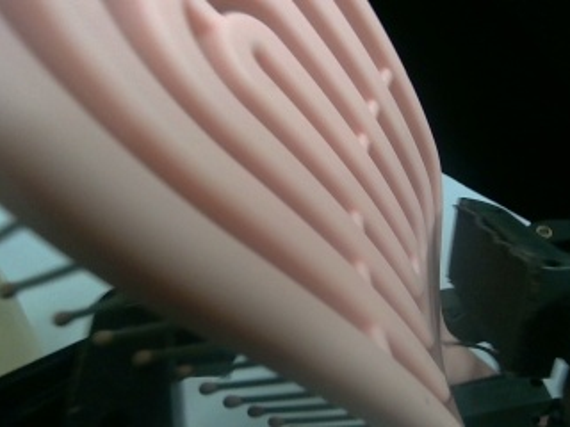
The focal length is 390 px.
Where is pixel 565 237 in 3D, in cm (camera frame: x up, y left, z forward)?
(-0.7, -8.1, 10.5)

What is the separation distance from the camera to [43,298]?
9.34 inches

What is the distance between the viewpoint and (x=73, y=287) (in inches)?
9.65

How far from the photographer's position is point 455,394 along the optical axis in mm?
82

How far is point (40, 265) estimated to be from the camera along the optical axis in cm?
25.2

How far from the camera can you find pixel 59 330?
0.23 meters

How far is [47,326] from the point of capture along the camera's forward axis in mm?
225

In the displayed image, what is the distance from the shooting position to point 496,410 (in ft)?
0.26

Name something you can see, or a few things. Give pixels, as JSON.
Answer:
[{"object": "pink ribs", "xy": [236, 178]}]

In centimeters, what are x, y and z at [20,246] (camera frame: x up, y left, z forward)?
(-2.1, 16.7, 26.0)

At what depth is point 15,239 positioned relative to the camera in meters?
0.26
